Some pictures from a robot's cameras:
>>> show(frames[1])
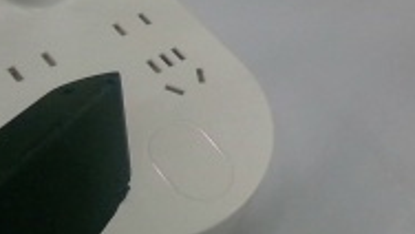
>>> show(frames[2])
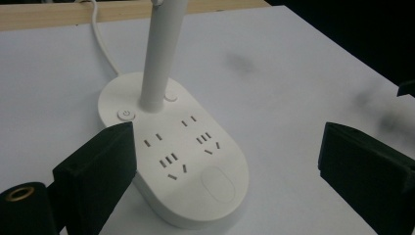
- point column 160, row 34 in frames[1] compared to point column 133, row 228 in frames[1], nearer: Point column 133, row 228 in frames[1]
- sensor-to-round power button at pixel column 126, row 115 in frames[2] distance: 19.9 centimeters
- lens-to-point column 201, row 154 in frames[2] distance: 20.2 centimeters
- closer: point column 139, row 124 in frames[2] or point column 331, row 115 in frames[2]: Point column 139, row 124 in frames[2]
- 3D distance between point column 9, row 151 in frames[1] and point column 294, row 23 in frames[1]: 23.1 centimeters
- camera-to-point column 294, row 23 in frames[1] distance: 28.2 centimeters
